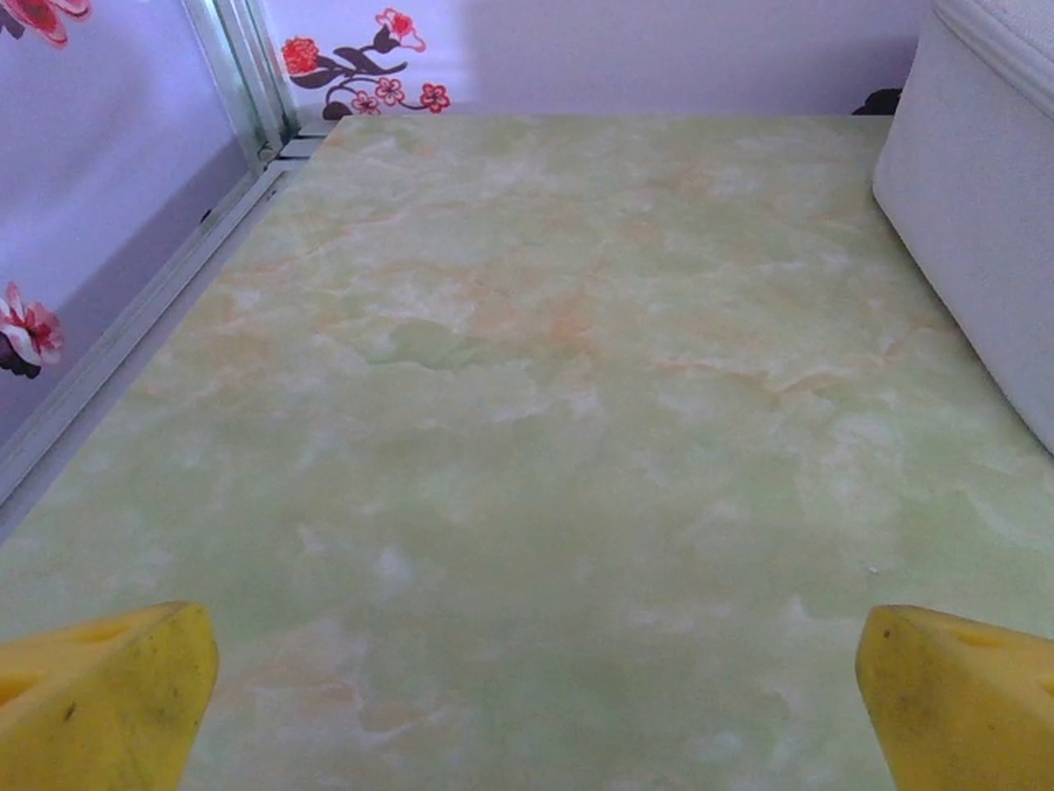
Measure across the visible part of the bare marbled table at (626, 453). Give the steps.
Physical size ~ 33.2 cm
Edge pixels: (79, 453), (1043, 453)
Size in pixels = 1043 - 79 = 964 px
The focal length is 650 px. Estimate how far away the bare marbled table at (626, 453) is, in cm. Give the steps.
Depth = focal length * physical size / size in pixels = 650 * 33.2 / 964 = 22.4 cm
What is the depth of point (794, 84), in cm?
38.7
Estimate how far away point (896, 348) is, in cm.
24.1
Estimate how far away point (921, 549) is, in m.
0.185
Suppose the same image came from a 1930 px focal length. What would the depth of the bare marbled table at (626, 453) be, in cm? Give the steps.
Depth = focal length * physical size / size in pixels = 1930 * 33.2 / 964 = 66.5 cm
